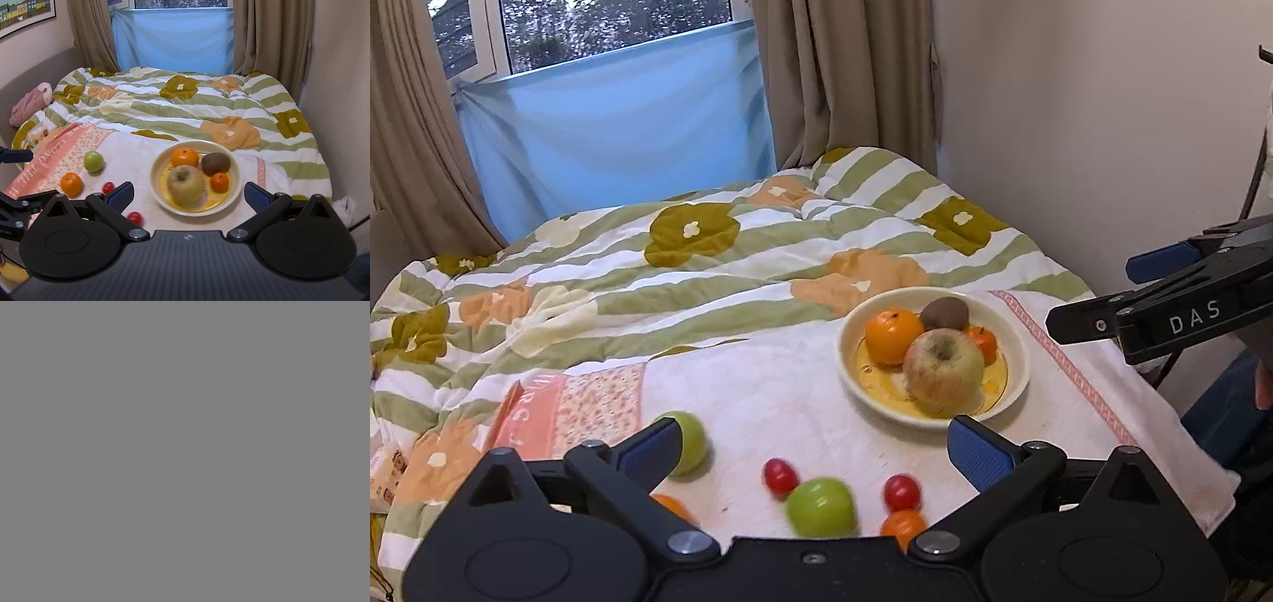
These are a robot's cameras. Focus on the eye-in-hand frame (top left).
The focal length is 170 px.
Question: What gripper opening do I need for the small orange at (220, 182)? [cm] Leave out the unit.
Answer: 3.9

Question: Which of these two is further from the camera: the large yellowish apple at (185, 185), the big orange at (184, 156)?
Answer: big orange

Question: How wide is the large yellowish apple at (185, 185) from the gripper's point of view? [cm] Leave out the unit.
Answer: 6.6

Question: What distance separates the small orange at (220, 182) from the camera? [cm] Leave out the unit.
Answer: 33.7

